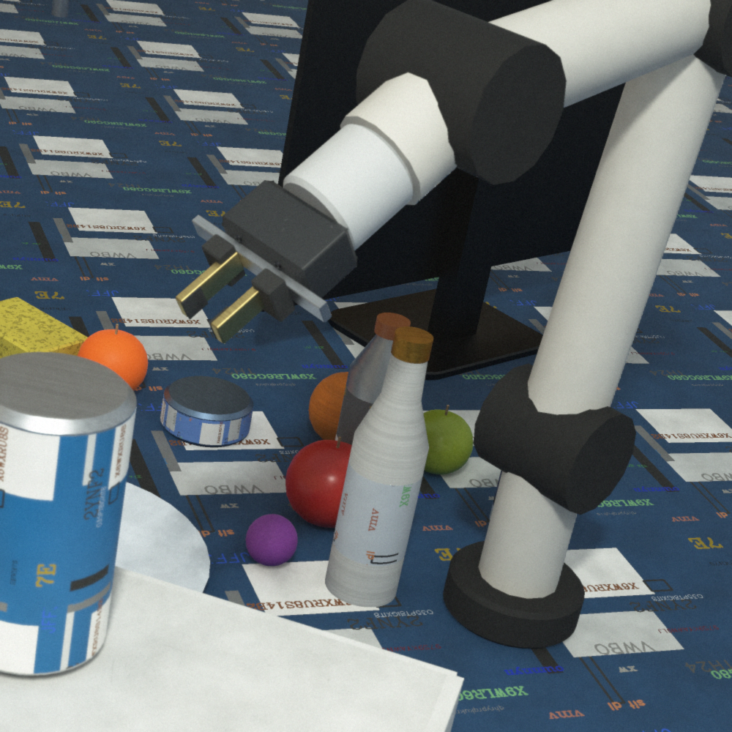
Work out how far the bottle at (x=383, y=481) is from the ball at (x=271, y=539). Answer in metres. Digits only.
0.12
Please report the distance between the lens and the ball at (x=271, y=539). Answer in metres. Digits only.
1.29
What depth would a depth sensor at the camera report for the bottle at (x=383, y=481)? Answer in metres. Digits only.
1.24
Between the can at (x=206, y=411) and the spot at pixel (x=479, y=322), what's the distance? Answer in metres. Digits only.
0.47
